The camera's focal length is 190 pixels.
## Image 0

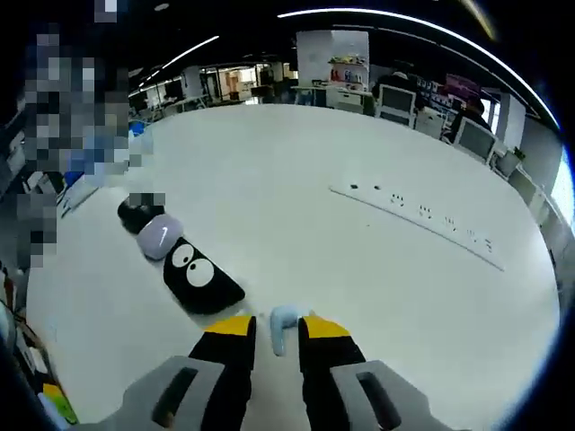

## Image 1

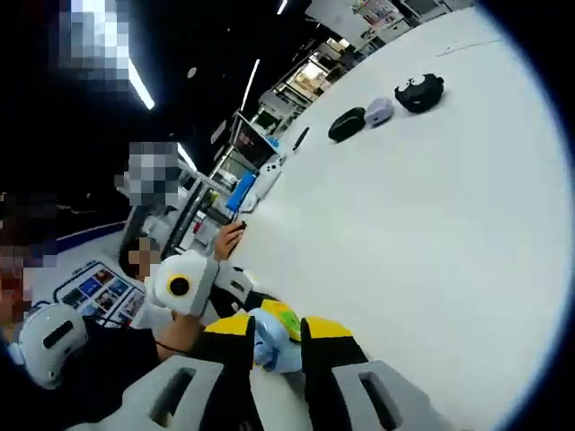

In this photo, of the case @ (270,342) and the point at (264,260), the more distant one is the point at (264,260).
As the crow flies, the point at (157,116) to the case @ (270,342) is 3516 millimetres.
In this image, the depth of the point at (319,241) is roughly 211 millimetres.
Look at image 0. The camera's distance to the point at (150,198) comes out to 202 millimetres.
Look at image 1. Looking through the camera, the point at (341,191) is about 224 millimetres away.
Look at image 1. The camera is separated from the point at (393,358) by 74 millimetres.
